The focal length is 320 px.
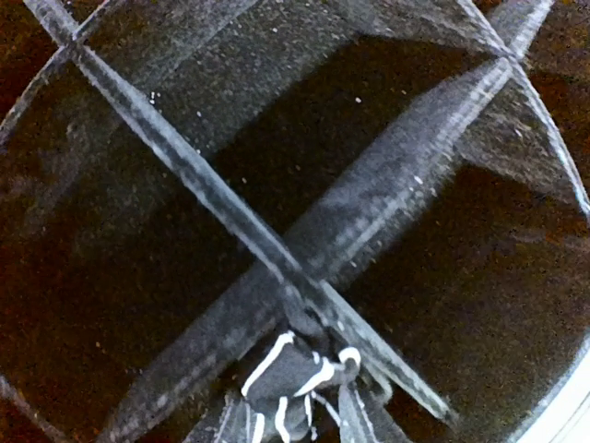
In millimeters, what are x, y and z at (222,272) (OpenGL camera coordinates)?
(-25, -19, -120)

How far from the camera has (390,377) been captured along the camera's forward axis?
7.9cm

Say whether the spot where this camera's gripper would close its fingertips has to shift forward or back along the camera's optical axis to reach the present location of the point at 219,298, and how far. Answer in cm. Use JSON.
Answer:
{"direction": "forward", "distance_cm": 2.8}

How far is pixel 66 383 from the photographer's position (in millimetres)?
85

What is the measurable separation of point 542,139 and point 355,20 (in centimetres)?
8.7

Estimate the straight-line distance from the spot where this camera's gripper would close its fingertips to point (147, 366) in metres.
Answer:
0.07

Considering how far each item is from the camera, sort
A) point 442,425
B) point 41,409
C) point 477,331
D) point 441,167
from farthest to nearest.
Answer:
point 441,167 > point 477,331 > point 442,425 > point 41,409

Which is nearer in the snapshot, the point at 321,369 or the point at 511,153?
the point at 321,369

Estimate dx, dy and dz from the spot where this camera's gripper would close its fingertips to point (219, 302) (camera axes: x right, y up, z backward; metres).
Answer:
(-0.027, 0.023, -0.022)

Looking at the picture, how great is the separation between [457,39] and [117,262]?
14.8 centimetres

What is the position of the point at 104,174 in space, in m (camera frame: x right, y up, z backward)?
(-0.070, 0.018, -0.107)

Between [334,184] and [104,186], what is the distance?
3.49 inches

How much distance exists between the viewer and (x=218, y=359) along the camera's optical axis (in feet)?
0.23

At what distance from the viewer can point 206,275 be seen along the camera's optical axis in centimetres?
12.0

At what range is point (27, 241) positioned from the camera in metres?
0.10

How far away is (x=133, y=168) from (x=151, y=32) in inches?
2.03

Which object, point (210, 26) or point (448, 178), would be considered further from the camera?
point (448, 178)

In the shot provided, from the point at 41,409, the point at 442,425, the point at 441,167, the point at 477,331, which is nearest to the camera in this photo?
the point at 41,409

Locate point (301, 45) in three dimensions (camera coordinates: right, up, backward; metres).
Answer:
(0.006, 0.070, -0.113)

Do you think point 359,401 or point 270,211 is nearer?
point 359,401

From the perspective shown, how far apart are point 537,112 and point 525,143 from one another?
1.7 cm

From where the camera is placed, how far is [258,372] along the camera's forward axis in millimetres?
77

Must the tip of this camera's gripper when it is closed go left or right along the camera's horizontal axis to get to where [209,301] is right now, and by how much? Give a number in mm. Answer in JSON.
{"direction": "left", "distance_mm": 33}

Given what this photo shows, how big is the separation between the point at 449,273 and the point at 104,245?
0.15 meters

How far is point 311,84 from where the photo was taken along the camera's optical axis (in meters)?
0.12

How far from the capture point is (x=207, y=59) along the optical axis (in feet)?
0.35

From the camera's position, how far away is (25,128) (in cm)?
6.0
